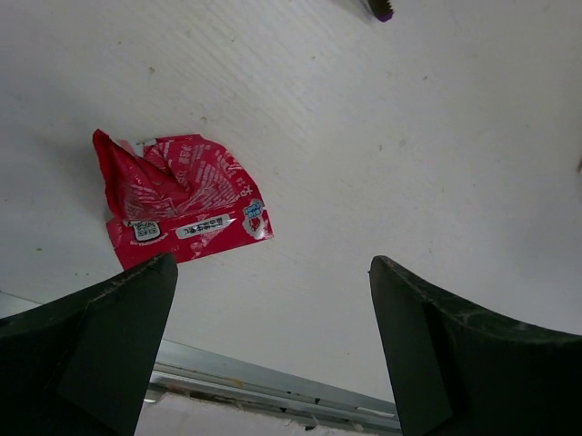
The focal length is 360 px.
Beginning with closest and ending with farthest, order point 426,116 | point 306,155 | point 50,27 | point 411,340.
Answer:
1. point 411,340
2. point 50,27
3. point 306,155
4. point 426,116

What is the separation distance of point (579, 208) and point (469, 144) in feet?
0.730

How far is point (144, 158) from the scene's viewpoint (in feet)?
0.564

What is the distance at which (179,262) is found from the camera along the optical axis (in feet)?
0.683

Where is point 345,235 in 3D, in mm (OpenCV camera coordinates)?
(46, 11, 267)

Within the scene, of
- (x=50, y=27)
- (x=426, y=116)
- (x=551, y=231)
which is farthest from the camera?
(x=551, y=231)

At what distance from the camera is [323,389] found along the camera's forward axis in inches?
13.13

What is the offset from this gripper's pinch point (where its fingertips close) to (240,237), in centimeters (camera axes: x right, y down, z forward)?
(-2.1, -0.7, 6.4)

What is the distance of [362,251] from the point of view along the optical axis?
0.281m

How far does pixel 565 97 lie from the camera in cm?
31.4

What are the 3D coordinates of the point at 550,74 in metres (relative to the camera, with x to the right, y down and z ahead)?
(0.222, -0.122, 0.294)

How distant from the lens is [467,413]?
0.071 metres

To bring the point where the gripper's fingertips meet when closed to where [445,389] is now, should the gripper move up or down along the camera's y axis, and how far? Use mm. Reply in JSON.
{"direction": "down", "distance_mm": 20}

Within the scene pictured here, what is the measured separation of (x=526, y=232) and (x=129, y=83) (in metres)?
0.395

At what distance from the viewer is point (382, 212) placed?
274 millimetres

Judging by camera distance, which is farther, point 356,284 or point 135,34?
point 356,284

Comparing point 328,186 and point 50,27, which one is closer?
point 50,27

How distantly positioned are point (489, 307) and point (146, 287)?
1.321 feet

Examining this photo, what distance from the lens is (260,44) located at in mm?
189

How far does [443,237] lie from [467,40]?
0.158m

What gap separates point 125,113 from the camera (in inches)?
6.90

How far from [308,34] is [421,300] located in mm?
165

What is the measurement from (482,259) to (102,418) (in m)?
0.362

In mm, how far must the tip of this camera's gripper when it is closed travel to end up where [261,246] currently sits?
91

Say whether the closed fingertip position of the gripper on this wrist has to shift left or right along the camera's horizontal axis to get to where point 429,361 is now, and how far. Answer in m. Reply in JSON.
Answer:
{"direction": "right", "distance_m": 0.041}

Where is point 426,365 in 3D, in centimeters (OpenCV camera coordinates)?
(3.6, 3.6, 8.9)

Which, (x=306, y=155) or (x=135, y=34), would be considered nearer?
(x=135, y=34)
